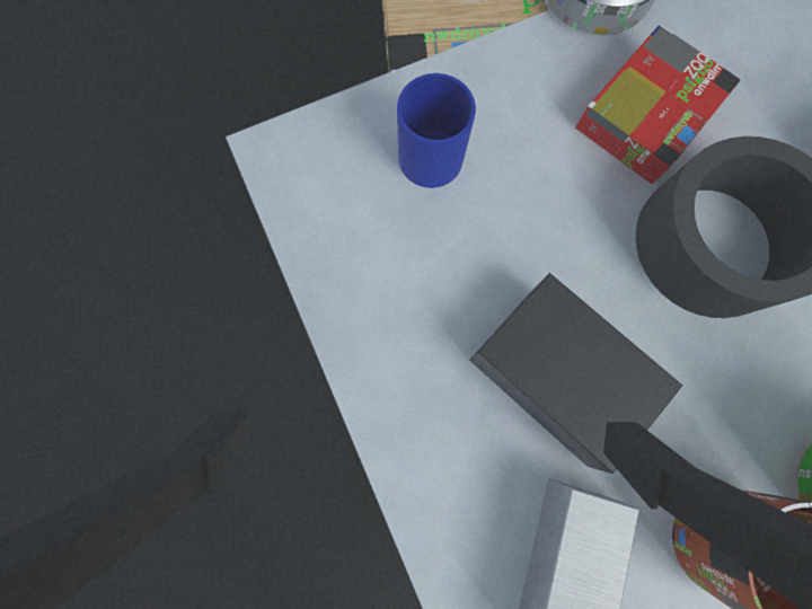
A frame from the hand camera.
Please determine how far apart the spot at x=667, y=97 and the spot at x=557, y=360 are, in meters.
Around 0.19 m
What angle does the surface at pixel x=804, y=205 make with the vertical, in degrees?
Around 0 degrees
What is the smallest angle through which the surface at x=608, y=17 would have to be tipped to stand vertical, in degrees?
Around 0 degrees
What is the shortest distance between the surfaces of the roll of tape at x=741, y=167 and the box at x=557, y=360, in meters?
Around 0.05 m
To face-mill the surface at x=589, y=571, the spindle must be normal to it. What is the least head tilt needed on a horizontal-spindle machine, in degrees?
Around 90 degrees
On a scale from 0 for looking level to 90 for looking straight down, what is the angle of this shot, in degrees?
Around 78 degrees
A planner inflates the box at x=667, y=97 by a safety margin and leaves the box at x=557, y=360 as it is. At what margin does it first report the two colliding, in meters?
Around 0.11 m
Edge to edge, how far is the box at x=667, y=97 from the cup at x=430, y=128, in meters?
Around 0.08 m
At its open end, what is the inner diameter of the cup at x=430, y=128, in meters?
Around 0.04 m
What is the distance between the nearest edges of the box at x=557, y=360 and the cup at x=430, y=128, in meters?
Around 0.09 m
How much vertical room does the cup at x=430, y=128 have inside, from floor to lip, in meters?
Around 0.05 m
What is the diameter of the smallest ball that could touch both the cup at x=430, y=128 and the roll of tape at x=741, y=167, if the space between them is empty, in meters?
Around 0.12 m
